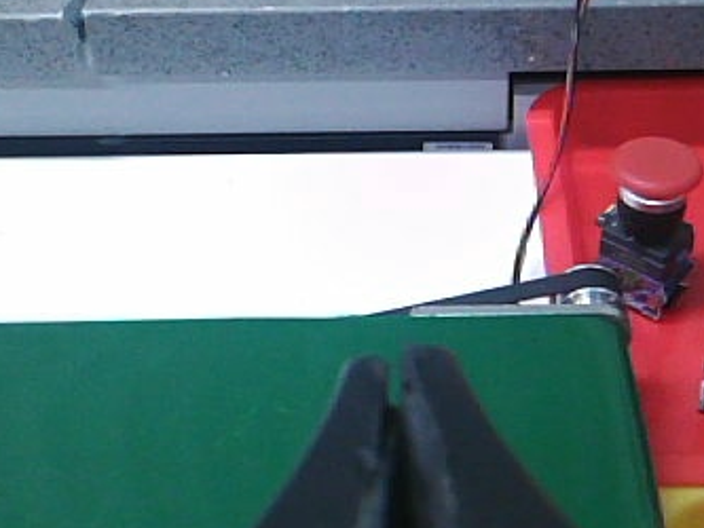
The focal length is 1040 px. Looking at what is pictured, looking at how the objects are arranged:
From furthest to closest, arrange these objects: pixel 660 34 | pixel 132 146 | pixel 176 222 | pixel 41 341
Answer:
1. pixel 132 146
2. pixel 176 222
3. pixel 660 34
4. pixel 41 341

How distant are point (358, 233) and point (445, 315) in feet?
0.501

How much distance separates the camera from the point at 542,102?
0.545 meters

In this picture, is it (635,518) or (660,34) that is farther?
(660,34)

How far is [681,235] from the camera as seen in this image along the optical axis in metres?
0.448

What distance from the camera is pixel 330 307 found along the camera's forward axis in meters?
0.493

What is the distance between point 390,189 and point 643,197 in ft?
0.533

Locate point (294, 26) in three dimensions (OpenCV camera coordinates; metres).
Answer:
(-0.029, -0.119, 0.515)

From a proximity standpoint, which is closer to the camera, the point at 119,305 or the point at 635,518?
the point at 635,518

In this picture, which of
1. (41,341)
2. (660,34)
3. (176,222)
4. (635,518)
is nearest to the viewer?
(635,518)

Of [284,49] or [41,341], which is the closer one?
[41,341]

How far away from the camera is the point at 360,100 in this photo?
1.852 ft

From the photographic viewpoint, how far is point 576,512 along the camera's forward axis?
0.322 metres

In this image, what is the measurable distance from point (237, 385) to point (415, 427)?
0.274 metres

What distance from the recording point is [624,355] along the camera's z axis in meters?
0.368

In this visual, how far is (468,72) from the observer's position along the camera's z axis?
1.791 ft

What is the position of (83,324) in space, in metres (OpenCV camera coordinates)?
(-0.099, 0.022, 0.395)

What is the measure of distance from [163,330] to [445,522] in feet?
1.033

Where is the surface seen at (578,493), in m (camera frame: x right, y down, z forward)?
(0.069, 0.069, 0.326)

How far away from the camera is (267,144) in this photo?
59.1cm

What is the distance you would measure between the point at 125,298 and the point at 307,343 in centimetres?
15.8

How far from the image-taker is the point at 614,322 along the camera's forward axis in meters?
0.378

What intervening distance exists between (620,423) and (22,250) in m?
0.327
